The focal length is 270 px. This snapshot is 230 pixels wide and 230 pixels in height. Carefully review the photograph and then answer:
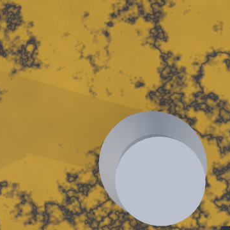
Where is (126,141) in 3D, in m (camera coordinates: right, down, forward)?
(0.004, 0.011, 0.109)

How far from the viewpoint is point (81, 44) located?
19.2cm

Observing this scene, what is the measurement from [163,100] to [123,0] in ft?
0.248

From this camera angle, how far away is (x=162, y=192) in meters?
0.091

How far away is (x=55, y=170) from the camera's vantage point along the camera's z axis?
19.3 cm

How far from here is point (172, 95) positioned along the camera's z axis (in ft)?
0.620

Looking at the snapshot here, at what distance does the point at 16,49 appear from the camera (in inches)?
7.67

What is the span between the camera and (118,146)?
0.111 meters

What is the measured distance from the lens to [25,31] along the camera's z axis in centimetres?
19.4

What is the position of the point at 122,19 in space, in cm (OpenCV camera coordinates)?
(0.5, -6.7, 19.1)

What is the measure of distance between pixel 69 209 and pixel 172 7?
0.523ft

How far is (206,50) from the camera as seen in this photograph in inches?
7.39

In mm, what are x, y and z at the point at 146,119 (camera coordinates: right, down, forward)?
(13, 2, 116)

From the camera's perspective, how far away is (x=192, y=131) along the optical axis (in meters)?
0.119
